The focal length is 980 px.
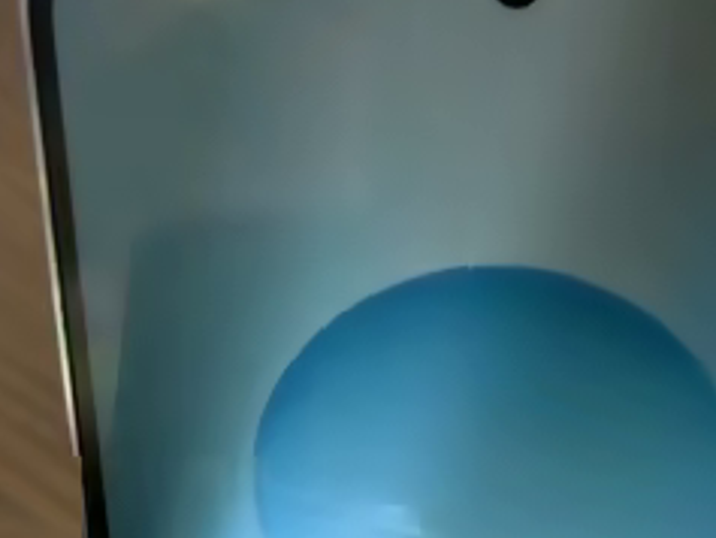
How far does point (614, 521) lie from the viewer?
81mm

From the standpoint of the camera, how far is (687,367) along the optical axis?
7.7 centimetres

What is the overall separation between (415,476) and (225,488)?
0.017 m

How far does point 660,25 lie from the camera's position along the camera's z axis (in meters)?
0.070

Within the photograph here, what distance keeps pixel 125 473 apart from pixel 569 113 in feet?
0.159

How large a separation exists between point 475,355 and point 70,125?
0.036 metres

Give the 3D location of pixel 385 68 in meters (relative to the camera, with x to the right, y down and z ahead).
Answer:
(0.002, -0.015, 0.075)

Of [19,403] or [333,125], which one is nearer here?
[333,125]

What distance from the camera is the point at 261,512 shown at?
0.282ft

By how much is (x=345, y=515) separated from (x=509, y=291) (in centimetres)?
2.4

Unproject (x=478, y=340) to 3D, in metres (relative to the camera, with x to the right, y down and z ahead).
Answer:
(0.010, 0.006, 0.079)

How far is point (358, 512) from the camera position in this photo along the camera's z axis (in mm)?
85

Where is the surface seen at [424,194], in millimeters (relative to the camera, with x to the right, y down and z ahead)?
(5, -6, 77)

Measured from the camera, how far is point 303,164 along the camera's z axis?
78mm

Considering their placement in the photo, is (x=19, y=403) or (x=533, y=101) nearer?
(x=533, y=101)

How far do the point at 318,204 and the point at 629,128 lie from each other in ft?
0.081

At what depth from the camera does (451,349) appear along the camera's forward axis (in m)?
0.080

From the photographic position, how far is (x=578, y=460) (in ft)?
0.264

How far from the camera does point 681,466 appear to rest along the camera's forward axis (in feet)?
0.260
